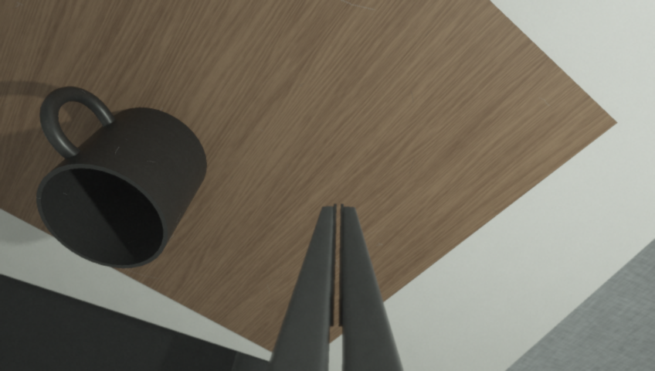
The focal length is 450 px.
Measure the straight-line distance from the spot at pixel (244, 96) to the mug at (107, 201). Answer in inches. About 5.5 in.
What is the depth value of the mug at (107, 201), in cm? About 35.1 cm.
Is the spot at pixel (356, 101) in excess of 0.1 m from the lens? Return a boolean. True
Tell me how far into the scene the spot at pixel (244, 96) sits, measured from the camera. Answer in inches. About 12.8 in.
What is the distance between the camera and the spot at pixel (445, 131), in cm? About 32.8 cm.
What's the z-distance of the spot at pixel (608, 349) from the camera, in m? About 1.334 m.
